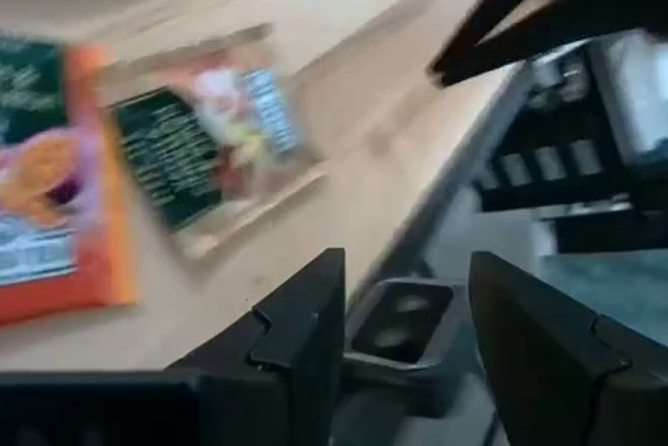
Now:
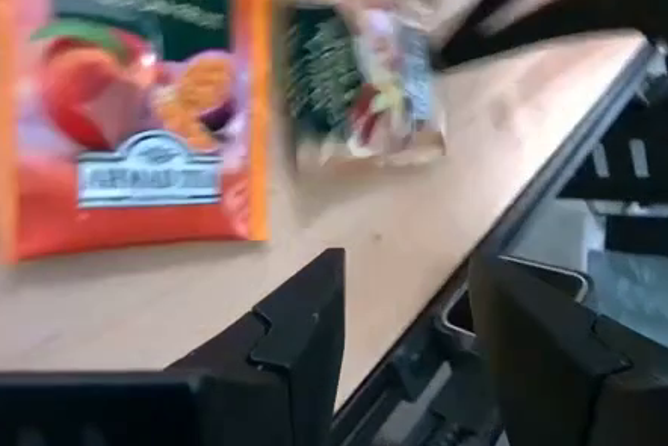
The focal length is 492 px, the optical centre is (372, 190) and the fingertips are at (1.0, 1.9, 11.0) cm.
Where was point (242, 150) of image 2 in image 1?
[95, 217]
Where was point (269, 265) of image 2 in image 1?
[145, 325]
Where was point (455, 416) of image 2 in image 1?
[364, 445]
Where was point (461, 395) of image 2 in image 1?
[371, 424]
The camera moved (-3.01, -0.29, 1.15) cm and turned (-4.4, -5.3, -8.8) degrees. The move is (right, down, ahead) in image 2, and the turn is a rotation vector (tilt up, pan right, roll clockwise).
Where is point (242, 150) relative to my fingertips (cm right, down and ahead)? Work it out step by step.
In image 1: (95, 217)
Lens distortion: small
Corrected for the turn = (95, 217) rotated by (4.4, 5.3, 8.8) degrees = (154, 142)
Parallax in x = 154 - 242 = -88 px
Pixels from centre = 154 - 372 = -218 px
Depth = (focal length · move right - pixels from centre · move ahead) / parallax = (492 · (-3.01) - (-218) · 1.15) / (-88) = (-1480.92 - (-250.7)) / (-88) = -1230.22 / (-88) = 14.0 cm
Right of the camera = (x - centre x) · depth / focal length = (242 - 372) · 14.0 / 492 = -3.7 cm
Down from the camera = (y - centre y) · depth / focal length = (150 - 190) · 14.0 / 492 = -1.1 cm
From the fingertips = (right, down, depth) - fingertips = (-3.7, -1.1, 14.0) - (1.0, 1.9, 11.0) = (-4.7, -3.0, 3.0) cm
If I closed now, would that point be between the fingertips? no
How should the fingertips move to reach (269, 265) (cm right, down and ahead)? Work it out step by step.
In image 1: (145, 325)
Lens distortion: small
Corrected for the turn = (145, 325) rotated by (4.4, 5.3, 8.8) degrees = (187, 250)
Parallax in x = 187 - 269 = -82 px
Pixels from centre = 187 - 372 = -185 px
Depth = (focal length · move right - pixels from centre · move ahead) / parallax = (492 · (-3.01) - (-185) · 1.15) / (-82) = (-1480.92 - (-212.75)) / (-82) = -1268.17 / (-82) = 15.5 cm
Right of the camera = (x - centre x) · depth / focal length = (269 - 372) · 15.5 / 492 = -3.2 cm
Down from the camera = (y - centre y) · depth / focal length = (265 - 190) · 15.5 / 492 = 2.4 cm
From the fingertips = (right, down, depth) - fingertips = (-3.2, 2.4, 15.5) - (1.0, 1.9, 11.0) = (-4.2, 0.5, 4.5) cm
If I closed now, would that point be between the fingertips? no
